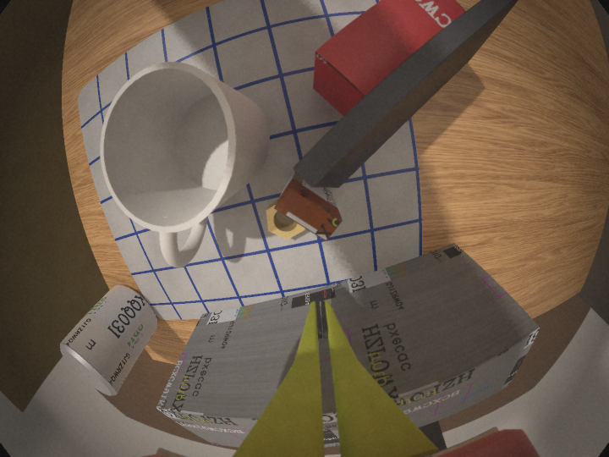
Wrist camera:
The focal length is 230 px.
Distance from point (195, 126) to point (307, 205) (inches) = 4.2
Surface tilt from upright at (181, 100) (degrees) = 0
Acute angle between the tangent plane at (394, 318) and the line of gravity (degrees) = 0
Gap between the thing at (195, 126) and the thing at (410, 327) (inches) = 2.9
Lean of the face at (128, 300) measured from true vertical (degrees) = 0
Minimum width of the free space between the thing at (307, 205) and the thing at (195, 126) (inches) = 0.8
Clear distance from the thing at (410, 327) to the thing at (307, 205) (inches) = 2.6
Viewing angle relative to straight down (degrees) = 22
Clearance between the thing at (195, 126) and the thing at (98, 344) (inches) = 4.9
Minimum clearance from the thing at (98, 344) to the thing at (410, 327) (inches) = 2.6
